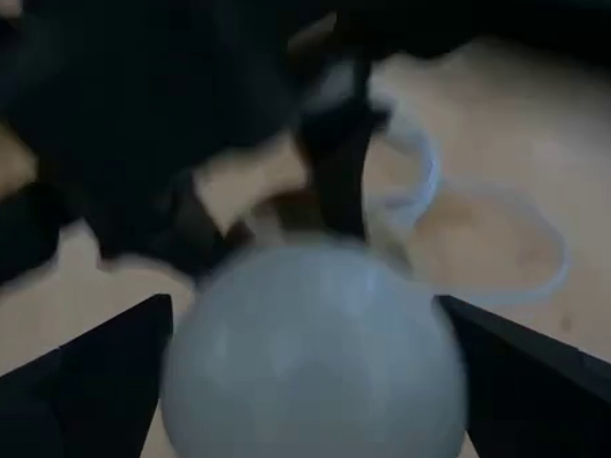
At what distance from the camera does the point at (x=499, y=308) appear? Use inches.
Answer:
It's roughly 11.2 in from the lens.
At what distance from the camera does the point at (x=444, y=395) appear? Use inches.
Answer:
It's roughly 3.3 in from the lens.
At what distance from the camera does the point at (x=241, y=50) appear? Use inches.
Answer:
It's roughly 3.0 in from the lens.
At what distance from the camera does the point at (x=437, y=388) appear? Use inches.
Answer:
It's roughly 3.3 in from the lens.
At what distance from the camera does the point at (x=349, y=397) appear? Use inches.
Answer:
It's roughly 3.1 in from the lens.
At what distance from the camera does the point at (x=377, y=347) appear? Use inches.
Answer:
It's roughly 3.2 in from the lens.
